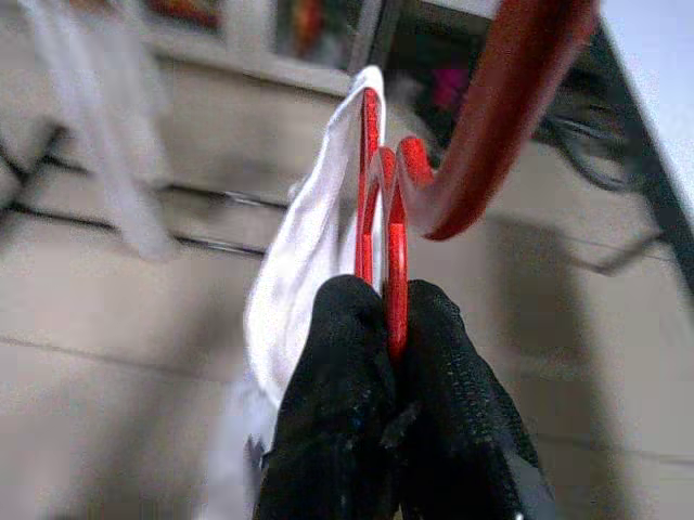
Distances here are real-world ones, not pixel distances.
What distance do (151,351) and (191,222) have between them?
0.286 metres

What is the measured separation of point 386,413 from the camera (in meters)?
0.062

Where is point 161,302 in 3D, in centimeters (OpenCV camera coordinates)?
(-35.9, 9.3, 86.0)

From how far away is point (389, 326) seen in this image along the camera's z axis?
7.2cm

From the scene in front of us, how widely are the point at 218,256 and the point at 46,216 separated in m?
0.369

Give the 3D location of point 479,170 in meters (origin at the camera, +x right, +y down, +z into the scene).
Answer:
(0.023, -0.014, 0.073)

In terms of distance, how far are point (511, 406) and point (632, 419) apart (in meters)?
1.057

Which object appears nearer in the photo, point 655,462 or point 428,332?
point 428,332

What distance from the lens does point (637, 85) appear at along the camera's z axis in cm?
27.1

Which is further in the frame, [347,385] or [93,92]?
[93,92]

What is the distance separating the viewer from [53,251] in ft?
2.889

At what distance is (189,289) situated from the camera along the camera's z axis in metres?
0.880

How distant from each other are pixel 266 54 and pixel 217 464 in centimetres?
94.9

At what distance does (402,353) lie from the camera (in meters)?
0.069

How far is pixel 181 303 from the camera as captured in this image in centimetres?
86.5

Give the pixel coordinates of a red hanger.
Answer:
(397,260)

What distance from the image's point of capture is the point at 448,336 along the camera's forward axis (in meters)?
0.068

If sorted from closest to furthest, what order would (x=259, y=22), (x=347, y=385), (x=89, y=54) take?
(x=347, y=385)
(x=89, y=54)
(x=259, y=22)
